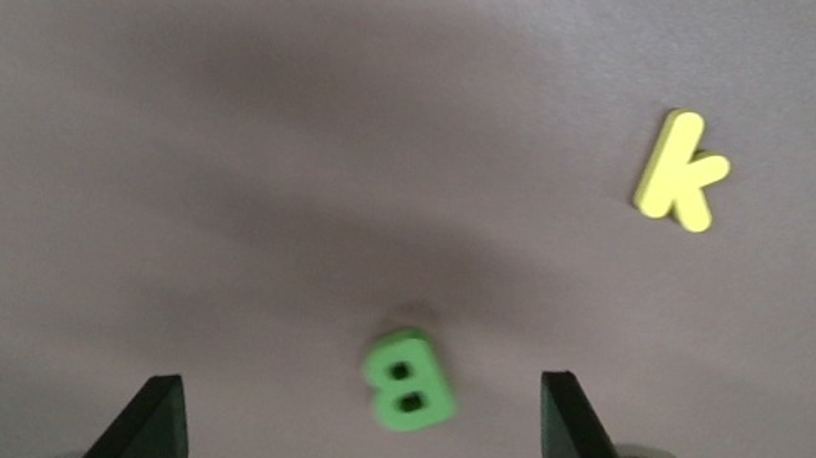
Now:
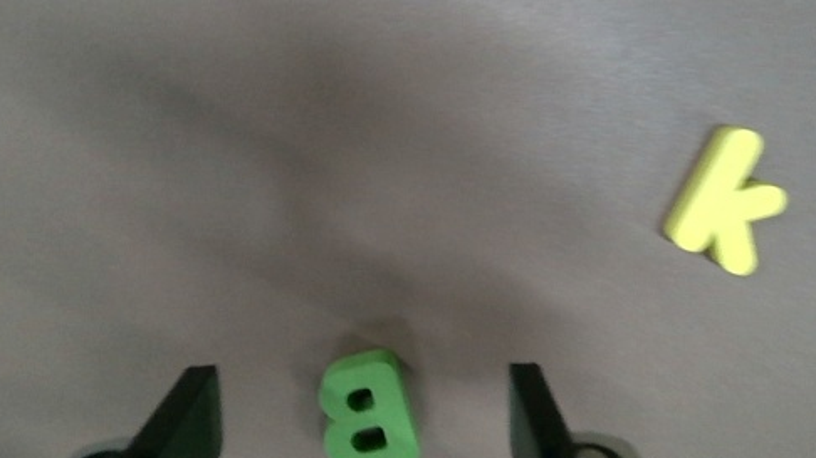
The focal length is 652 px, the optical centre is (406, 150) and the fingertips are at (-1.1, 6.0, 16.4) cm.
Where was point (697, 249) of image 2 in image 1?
[662, 214]
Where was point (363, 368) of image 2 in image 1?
[400, 344]
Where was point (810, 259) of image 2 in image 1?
[756, 211]
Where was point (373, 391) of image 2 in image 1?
[410, 363]
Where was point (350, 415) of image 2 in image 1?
[390, 383]
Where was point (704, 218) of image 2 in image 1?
[664, 188]
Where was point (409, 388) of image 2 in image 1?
[439, 356]
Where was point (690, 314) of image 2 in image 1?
[663, 267]
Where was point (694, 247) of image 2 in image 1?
[659, 213]
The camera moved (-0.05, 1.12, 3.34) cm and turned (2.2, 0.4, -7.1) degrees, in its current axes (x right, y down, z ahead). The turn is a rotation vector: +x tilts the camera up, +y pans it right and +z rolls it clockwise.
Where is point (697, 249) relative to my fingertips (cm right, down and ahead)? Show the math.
Same point in image 1: (662, 214)
Lens distortion: small
Without the rotation = (662, 214) rotated by (-2.2, -0.4, 7.1) degrees = (647, 270)
Disparity in x = 647 − 697 = -50 px
Pixels from centre = 647 − 406 = 241 px
Depth = (focal length × move right − pixels from centre × move ahead) / disparity = (652 × (-0.05) − 241 × 3.34) / (-50) = (-32.6 − 804.94) / (-50) = -837.54 / (-50) = 16.8 cm
Right of the camera = (x − centre x) × depth / focal length = (697 − 406) × 16.8 / 652 = 7.5 cm
Down from the camera = (y − centre y) × depth / focal length = (249 − 150) × 16.8 / 652 = 2.6 cm
From the fingertips = (right, down, depth) − fingertips = (7.5, 2.6, 16.8) − (-1.1, 6.0, 16.4) = (8.6, -3.4, 0.4) cm
Between the fingers? no
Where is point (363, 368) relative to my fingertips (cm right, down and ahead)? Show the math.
Same point in image 1: (400, 344)
Lens distortion: small
Without the rotation = (400, 344) rotated by (-2.2, -0.4, 7.1) degrees = (370, 369)
Disparity in x = 370 − 363 = 7 px, too small to triangulate
Depth by eye ≈ 16.6 cm
Right of the camera = (x − centre x) × depth / focal length = (363 − 406) × 16.6 / 652 = -1.1 cm
Down from the camera = (y − centre y) × depth / focal length = (368 − 150) × 16.6 / 652 = 5.6 cm
From the fingertips = (right, down, depth) − fingertips = (-1.1, 5.6, 16.6) − (-1.1, 6.0, 16.4) = (0.0, -0.4, 0.2) cm
Between the fingers? yes
